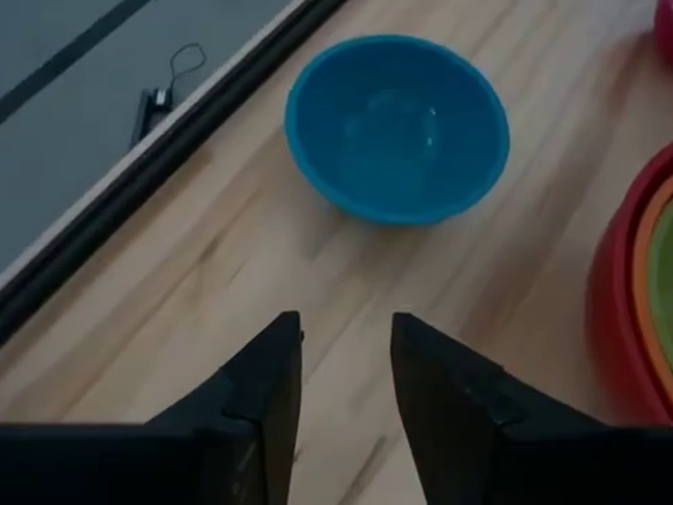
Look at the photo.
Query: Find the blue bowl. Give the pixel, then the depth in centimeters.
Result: (397, 126), 37.4 cm
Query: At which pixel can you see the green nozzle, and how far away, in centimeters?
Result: No green nozzle visible.
